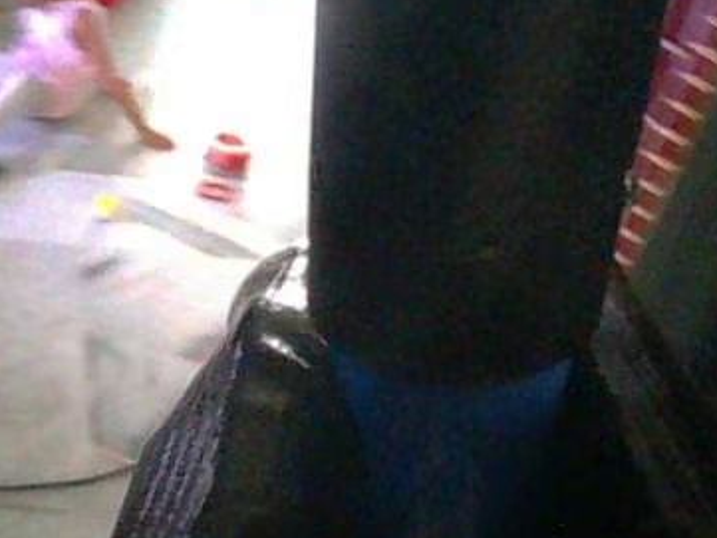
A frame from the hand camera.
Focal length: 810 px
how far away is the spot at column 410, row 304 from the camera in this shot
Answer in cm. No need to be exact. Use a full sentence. Along the camera's viewing axis, the spot at column 410, row 304 is 6 cm out.
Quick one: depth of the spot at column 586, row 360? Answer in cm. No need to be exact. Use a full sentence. Relative to the camera, the spot at column 586, row 360 sits at a depth of 7 cm.
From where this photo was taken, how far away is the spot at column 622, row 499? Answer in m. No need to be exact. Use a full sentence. In camera coordinates, the spot at column 622, row 499 has a depth of 0.06 m.
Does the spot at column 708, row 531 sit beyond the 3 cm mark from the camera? yes
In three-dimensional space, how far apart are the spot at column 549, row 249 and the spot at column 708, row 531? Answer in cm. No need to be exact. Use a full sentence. distance from the spot at column 549, row 249 to the spot at column 708, row 531 is roughly 2 cm
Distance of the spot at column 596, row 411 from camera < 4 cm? no
